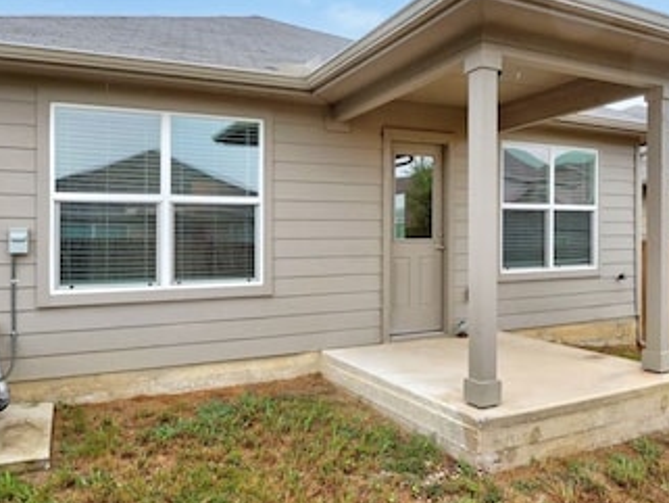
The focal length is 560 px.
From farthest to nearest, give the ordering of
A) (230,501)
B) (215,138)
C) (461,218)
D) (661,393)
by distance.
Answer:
(461,218)
(215,138)
(661,393)
(230,501)

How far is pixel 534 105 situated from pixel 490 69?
2.26 metres

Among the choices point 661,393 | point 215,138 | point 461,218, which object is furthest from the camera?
point 461,218

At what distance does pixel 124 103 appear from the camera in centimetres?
476

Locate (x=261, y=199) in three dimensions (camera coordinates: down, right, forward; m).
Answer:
(-0.48, -0.67, 5.26)

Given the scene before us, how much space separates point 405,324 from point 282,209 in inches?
73.2

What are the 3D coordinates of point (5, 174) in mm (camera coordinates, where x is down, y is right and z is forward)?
(-595, -2545, 4433)

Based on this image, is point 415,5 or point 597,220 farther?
point 597,220

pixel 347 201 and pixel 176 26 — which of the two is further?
pixel 176 26

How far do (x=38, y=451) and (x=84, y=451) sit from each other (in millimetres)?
284

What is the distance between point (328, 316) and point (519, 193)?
9.39ft

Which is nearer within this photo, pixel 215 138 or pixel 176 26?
pixel 215 138

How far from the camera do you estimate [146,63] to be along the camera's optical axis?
4.49 m

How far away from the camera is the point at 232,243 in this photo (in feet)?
17.1

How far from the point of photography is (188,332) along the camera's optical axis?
16.5 ft

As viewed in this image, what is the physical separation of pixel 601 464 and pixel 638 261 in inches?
192

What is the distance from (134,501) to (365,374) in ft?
7.09

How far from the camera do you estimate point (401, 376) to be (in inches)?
176

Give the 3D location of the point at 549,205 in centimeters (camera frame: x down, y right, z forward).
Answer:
(-56, 264, 690)

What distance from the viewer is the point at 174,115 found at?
16.2 ft

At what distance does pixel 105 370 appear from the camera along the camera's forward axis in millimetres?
4755

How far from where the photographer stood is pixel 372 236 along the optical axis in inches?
226

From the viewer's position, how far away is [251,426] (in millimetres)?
4164
